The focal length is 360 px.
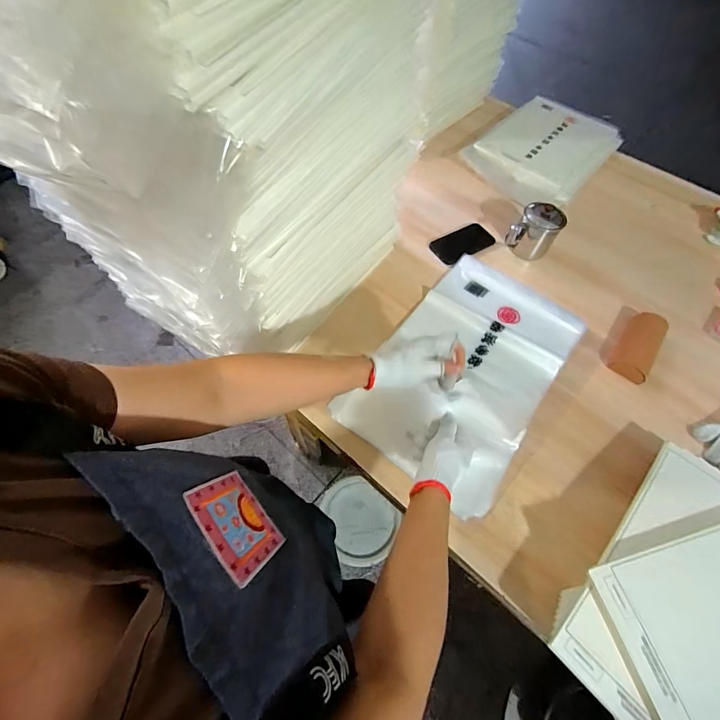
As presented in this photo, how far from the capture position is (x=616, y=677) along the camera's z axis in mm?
409

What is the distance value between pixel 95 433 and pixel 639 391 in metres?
0.810

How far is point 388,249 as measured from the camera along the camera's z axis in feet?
2.620

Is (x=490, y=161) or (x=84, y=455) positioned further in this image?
(x=490, y=161)

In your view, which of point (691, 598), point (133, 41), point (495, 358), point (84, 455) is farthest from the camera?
point (495, 358)

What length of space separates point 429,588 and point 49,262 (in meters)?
2.472

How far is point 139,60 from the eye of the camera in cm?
20.5

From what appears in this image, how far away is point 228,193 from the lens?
29.4cm

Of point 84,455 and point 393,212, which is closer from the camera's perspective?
point 84,455

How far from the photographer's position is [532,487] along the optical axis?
572 mm

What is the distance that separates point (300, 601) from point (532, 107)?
4.339 ft

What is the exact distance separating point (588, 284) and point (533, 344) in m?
0.234

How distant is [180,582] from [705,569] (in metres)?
0.648

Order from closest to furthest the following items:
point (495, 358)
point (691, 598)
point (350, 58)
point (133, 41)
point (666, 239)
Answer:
point (133, 41), point (350, 58), point (691, 598), point (495, 358), point (666, 239)

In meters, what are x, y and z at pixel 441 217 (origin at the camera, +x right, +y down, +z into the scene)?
(0.198, -0.347, 0.876)

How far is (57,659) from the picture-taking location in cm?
16.0

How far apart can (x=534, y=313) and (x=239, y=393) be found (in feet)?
1.953

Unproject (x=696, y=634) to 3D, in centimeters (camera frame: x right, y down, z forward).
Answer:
(42.3, 34.6, 45.2)

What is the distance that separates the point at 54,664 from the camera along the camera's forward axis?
0.158 metres

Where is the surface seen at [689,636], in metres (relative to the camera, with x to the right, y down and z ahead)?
(0.415, 0.348, 0.453)

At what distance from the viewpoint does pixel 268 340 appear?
552 millimetres

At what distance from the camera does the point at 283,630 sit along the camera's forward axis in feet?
0.832

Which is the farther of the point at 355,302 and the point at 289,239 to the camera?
the point at 355,302
